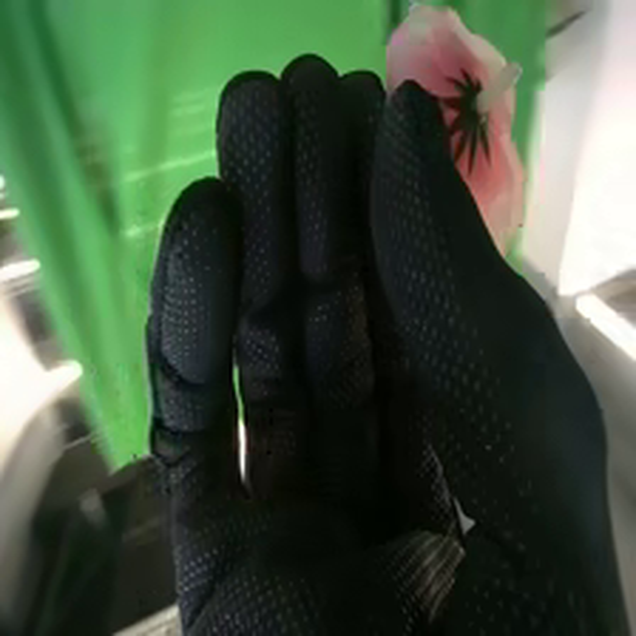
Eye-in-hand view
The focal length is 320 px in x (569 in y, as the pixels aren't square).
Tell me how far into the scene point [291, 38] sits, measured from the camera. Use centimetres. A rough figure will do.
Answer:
About 114 centimetres.
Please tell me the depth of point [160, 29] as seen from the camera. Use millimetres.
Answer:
The camera is 1024 millimetres from point [160, 29].
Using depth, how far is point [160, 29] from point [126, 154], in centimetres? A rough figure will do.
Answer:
Close to 26 centimetres.
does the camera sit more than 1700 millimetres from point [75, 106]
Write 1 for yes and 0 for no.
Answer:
0
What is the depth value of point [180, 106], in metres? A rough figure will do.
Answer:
Somewhere near 1.10 metres.
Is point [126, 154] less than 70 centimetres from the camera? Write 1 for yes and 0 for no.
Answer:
0
